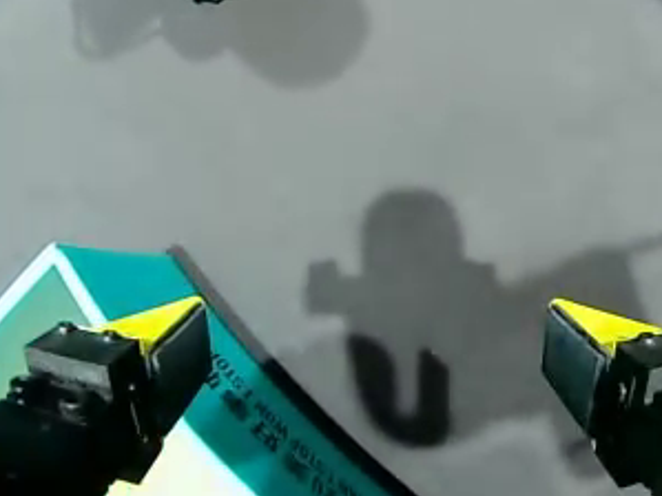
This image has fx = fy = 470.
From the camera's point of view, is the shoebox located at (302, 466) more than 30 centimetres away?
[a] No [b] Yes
a
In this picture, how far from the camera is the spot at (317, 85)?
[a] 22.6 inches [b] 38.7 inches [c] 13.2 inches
c
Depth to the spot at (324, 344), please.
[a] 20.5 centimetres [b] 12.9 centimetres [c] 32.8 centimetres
c
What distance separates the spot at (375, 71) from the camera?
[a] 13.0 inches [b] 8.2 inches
a
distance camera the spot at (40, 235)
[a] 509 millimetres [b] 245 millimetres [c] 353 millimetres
c
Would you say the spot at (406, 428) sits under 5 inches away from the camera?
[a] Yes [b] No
b
